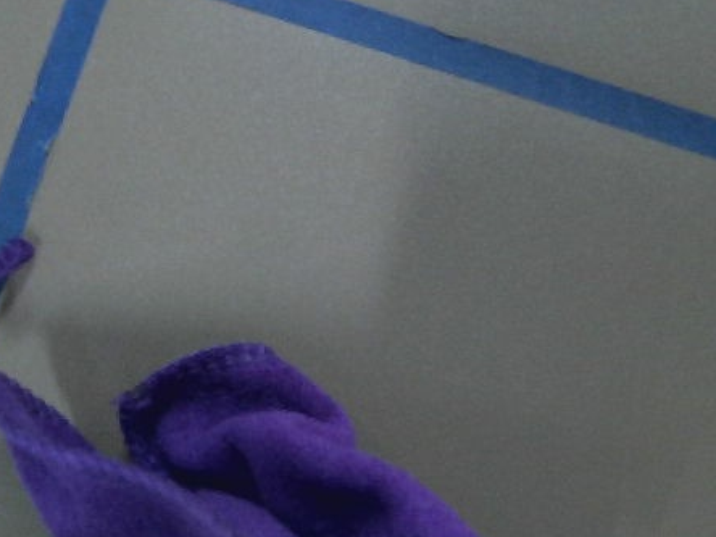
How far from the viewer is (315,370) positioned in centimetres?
18.4

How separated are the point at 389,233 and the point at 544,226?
0.039 m

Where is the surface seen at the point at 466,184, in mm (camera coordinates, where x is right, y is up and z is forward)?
(27, 21, 189)

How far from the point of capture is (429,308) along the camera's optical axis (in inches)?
7.34

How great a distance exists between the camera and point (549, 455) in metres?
0.184

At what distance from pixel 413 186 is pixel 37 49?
101 mm

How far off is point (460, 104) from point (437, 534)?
0.342 ft

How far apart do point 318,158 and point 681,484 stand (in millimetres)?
121

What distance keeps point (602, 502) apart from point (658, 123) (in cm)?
9.6

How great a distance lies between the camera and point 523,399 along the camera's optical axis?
0.607 ft

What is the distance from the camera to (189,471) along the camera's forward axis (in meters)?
0.172

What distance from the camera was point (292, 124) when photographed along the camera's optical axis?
0.189 meters

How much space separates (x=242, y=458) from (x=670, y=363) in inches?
4.23

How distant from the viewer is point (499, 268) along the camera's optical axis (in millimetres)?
188

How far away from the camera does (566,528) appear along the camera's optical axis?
18.3cm

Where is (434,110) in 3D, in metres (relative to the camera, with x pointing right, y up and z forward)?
(0.019, 0.040, 0.191)

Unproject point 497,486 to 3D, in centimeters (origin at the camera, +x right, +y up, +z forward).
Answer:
(3.4, -5.4, 18.3)

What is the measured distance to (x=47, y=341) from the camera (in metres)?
0.183
